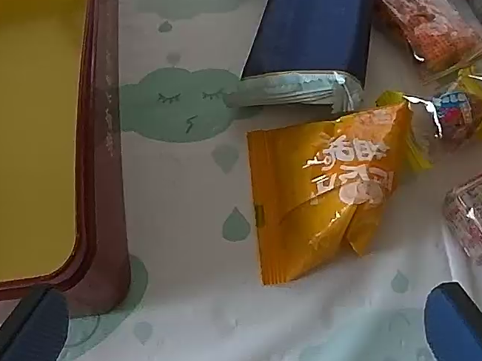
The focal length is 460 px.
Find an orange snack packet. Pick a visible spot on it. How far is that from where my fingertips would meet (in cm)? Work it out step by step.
Where the fingertips would meet: pixel (247, 278), depth ≈ 13.1 cm
Orange snack packet: pixel (323, 179), depth ≈ 16.5 cm
Forward = object depth - fingertip depth = 16.5 - 13.1 = 3.4 cm
Right of the fingertips ≈ 2.8 cm
Down from the fingertips ≈ -2.8 cm
Total distance = √(forward² + right² + down²) = √(3.4² + 2.8² + (-2.8)²) = 5.2 cm
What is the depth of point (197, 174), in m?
0.196
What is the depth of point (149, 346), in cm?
16.1
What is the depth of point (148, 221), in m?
0.186
